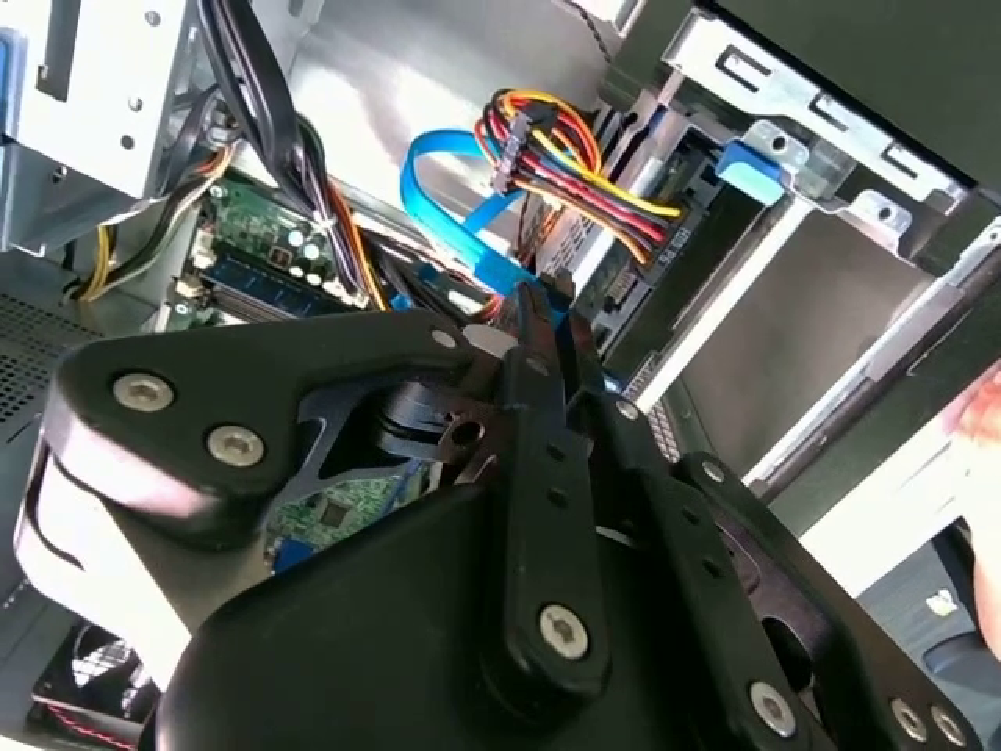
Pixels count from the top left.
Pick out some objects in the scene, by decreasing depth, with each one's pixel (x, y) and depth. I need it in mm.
green circuit board: [322, 520], 417 mm
green circuit board: [241, 216], 311 mm
black cable bundle: [182, 158], 233 mm
black cable bundle: [251, 80], 179 mm

